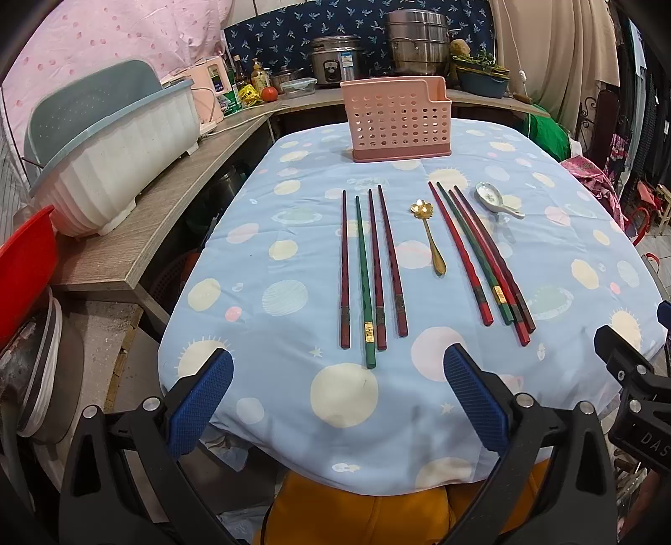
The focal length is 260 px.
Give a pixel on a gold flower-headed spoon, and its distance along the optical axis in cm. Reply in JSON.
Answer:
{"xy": [430, 237], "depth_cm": 27.6}

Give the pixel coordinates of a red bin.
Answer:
(25, 268)

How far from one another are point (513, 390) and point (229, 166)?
0.83m

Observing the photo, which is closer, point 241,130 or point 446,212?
point 446,212

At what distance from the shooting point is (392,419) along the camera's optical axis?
0.16 meters

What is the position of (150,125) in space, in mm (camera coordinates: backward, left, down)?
(-323, 341, -267)

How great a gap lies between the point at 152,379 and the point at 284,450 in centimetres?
27.2

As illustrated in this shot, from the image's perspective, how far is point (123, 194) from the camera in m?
0.31

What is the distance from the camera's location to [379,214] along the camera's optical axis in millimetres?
317

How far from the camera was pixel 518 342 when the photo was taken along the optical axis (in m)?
0.17

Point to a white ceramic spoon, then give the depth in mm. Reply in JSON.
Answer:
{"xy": [497, 201], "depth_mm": 297}

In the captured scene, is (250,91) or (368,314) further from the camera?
(250,91)

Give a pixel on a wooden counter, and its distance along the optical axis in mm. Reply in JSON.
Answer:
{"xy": [168, 201], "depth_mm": 323}

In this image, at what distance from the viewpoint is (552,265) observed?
0.710 feet

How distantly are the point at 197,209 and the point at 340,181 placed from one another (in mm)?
534

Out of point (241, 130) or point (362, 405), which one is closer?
point (362, 405)

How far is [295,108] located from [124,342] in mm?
836

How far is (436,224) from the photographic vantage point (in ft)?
0.95

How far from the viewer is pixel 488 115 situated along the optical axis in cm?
76.6

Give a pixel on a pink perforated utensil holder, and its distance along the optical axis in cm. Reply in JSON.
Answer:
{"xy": [399, 122], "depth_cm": 36.8}

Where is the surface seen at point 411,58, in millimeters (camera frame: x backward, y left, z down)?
(-744, -303, -867)

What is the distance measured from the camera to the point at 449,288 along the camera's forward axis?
22.7 centimetres
